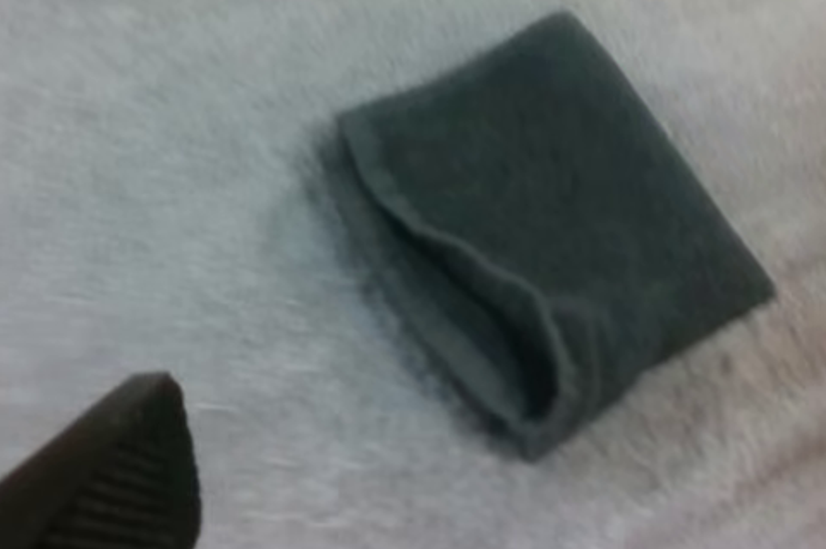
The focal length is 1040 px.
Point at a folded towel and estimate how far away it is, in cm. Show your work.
Position in the image: (543, 220)
Opposite edges: (433, 80), (638, 377)
Apparent size = √((638 - 433)² + (377 - 80)²) = 361 px
Actual size ≈ 13.0 cm
Distance = focal length · actual size / apparent size = 1040 · 13.0 / 361 = 37.5 cm
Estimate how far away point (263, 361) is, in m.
0.326
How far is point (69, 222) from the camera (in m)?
0.321
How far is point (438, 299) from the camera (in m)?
0.353
